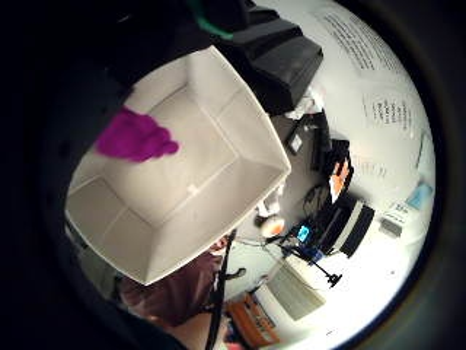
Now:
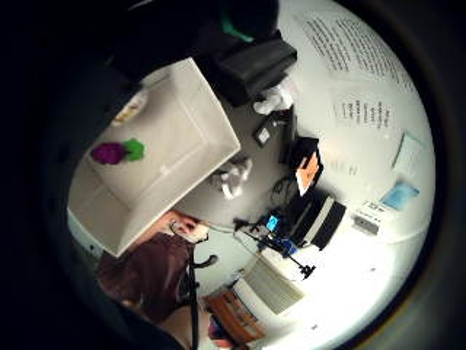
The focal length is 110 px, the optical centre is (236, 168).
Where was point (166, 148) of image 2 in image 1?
[194, 165]
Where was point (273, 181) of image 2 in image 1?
[305, 190]
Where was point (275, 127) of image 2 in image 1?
[307, 132]
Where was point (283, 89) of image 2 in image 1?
[313, 91]
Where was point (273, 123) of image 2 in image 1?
[304, 128]
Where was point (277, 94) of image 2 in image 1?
[308, 96]
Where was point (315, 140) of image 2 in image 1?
[346, 143]
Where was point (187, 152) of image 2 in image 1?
[218, 169]
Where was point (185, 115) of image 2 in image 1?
[213, 128]
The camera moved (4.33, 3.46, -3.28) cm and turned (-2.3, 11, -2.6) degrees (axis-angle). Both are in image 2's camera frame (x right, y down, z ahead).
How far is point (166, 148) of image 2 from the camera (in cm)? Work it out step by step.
Match in image 1: (194, 165)
Lens distortion: too large to triangulate
Estimated depth ≈ 27.5 cm
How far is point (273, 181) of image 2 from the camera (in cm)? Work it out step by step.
Match in image 1: (305, 190)
Lens distortion: too large to triangulate
Estimated depth ≈ 60.9 cm
